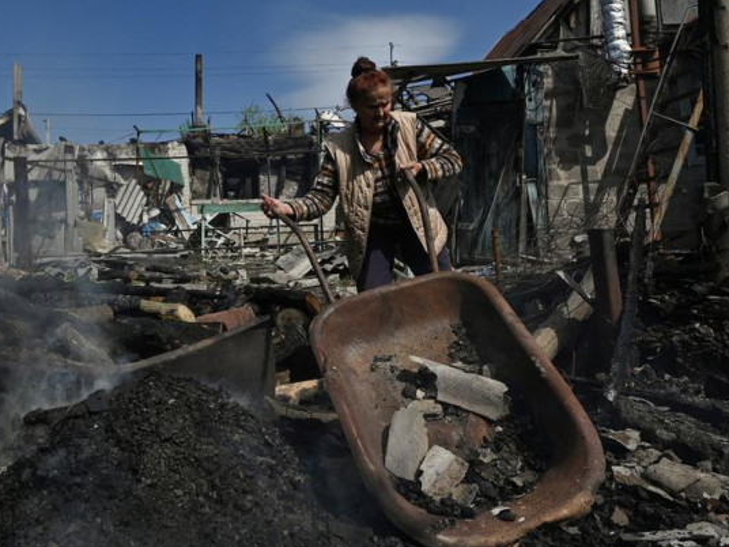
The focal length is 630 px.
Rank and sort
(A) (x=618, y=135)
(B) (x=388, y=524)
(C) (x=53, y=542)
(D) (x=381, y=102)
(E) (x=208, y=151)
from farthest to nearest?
(E) (x=208, y=151) > (A) (x=618, y=135) > (D) (x=381, y=102) > (B) (x=388, y=524) > (C) (x=53, y=542)

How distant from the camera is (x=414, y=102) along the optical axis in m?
11.1

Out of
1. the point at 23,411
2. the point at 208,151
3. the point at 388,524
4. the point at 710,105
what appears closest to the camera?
the point at 388,524

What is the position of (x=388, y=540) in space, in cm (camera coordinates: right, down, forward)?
(7, 87, 213)

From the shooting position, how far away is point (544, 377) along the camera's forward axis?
2.63m

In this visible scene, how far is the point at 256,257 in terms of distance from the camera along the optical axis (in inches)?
529

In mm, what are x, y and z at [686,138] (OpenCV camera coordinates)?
(3352, -1443, 7112)

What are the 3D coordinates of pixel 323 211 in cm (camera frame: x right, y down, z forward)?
(-25, -36, 365)

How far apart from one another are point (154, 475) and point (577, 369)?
8.86ft

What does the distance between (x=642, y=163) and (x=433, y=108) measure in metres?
4.34

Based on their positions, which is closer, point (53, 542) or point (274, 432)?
point (53, 542)

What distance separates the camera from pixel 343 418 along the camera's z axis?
227 centimetres

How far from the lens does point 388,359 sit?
2.87m

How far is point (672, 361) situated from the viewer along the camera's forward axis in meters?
4.17

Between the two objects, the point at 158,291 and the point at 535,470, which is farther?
the point at 158,291

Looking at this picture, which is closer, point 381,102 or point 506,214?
point 381,102

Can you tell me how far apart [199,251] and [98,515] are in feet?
42.0

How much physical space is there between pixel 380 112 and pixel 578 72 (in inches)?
256

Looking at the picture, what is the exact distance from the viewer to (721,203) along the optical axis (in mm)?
4471

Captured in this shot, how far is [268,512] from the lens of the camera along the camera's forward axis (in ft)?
7.13

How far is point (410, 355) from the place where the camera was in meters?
2.93

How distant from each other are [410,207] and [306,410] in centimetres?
119

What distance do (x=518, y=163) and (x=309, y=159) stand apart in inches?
486
